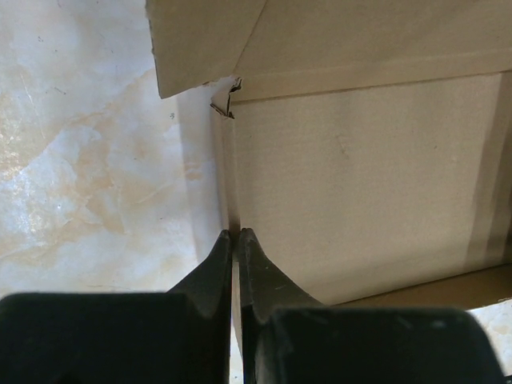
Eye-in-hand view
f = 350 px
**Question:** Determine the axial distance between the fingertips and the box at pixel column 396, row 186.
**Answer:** 44 millimetres

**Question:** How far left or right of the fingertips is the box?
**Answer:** right 87 millimetres

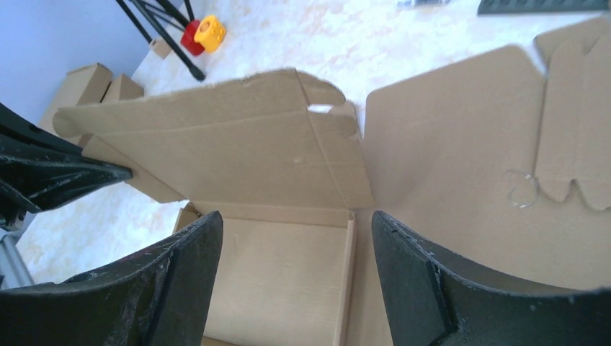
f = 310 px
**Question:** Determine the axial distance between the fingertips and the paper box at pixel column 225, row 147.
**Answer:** 92 millimetres

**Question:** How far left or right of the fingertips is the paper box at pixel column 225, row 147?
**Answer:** left 58 millimetres

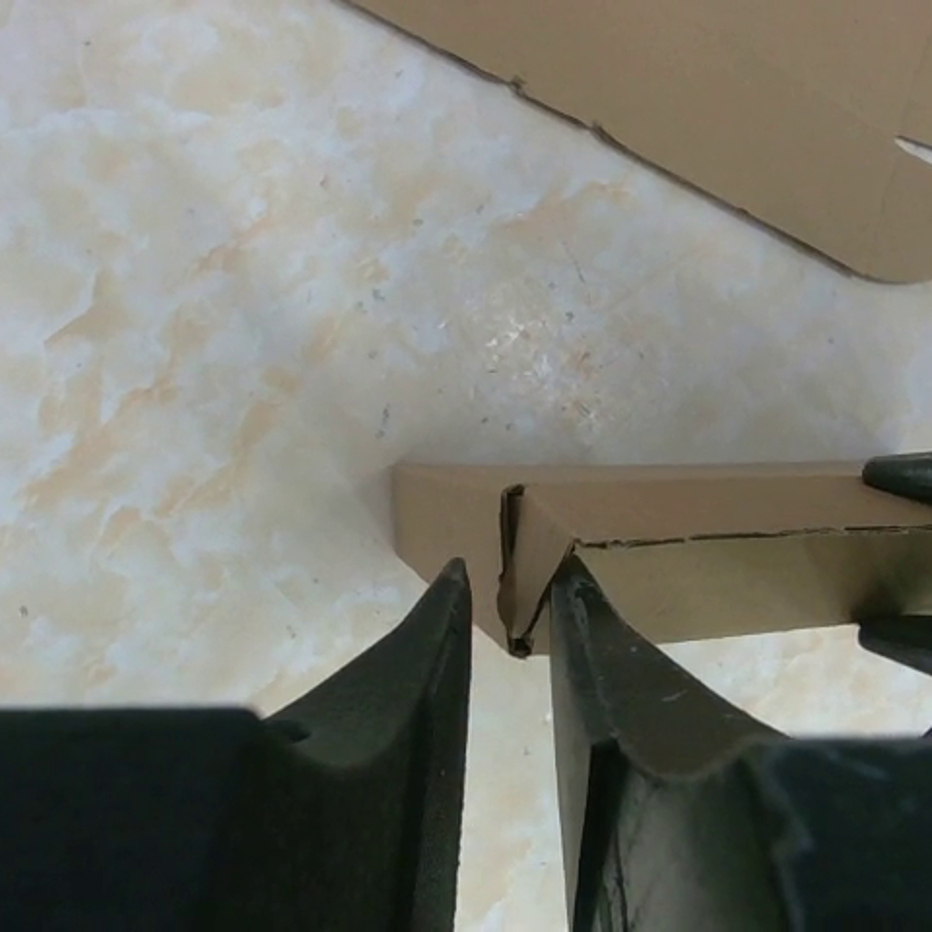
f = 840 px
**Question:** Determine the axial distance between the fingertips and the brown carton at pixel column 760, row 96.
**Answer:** 228 millimetres

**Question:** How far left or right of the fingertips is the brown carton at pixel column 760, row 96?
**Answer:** right 92 millimetres

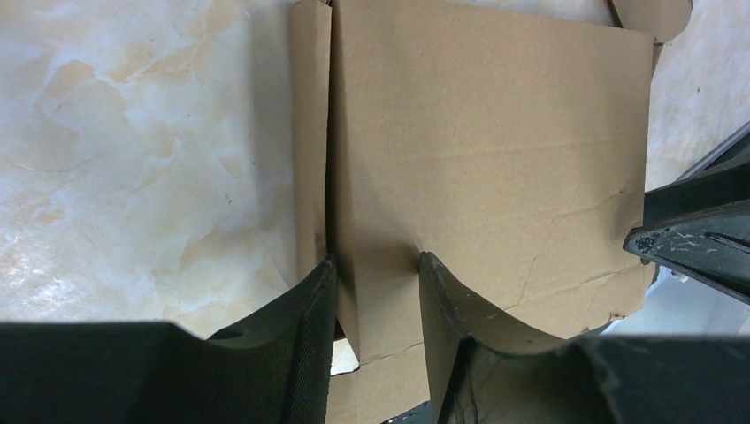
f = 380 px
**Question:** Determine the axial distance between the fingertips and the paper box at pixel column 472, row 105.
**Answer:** 48 millimetres

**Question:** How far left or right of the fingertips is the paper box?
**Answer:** right 36 millimetres

